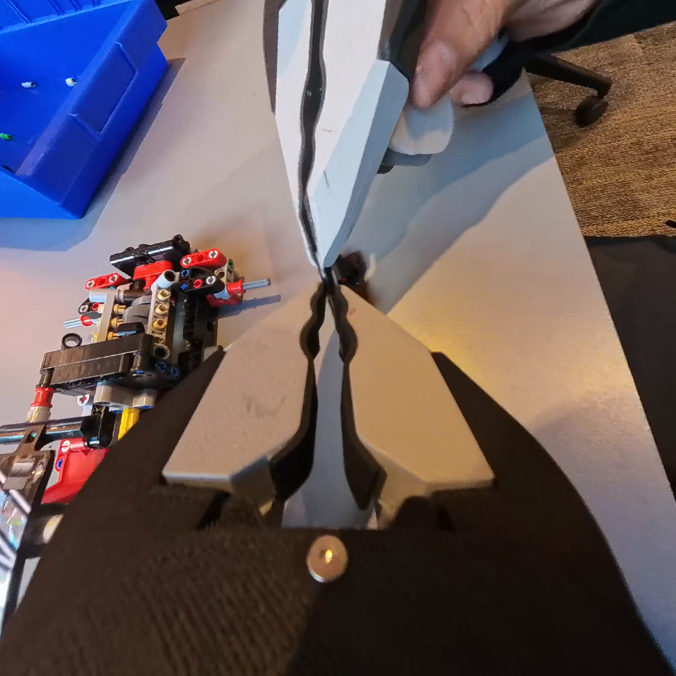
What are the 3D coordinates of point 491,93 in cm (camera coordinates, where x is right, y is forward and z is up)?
(7.4, 16.1, 11.9)

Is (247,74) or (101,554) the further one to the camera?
(247,74)

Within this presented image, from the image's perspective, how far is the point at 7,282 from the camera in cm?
26.2

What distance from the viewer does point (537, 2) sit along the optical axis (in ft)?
0.413

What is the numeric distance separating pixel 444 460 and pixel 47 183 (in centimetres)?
29.9

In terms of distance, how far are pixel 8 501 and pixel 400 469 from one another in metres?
0.124

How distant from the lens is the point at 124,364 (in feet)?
0.458

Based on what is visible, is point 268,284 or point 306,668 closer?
point 306,668

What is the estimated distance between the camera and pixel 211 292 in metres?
0.178

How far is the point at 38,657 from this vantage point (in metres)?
0.043

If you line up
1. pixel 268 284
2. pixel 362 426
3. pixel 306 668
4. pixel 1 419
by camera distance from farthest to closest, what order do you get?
pixel 1 419 > pixel 268 284 > pixel 362 426 > pixel 306 668

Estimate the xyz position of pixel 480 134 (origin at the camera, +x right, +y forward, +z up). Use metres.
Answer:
(0.083, 0.195, 0.119)

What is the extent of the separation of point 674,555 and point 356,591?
0.438 ft

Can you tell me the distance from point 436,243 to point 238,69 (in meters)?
0.251

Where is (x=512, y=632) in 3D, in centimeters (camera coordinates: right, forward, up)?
(2.2, 4.6, -3.7)

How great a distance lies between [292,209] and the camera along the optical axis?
21.3 centimetres

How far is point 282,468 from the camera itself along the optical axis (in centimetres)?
7.0

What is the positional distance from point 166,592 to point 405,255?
0.545 feet

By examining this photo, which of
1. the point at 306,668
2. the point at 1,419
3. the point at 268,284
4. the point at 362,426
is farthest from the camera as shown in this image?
the point at 1,419

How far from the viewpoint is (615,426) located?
0.441ft

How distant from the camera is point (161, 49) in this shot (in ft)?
1.083

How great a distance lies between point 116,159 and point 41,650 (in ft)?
1.130
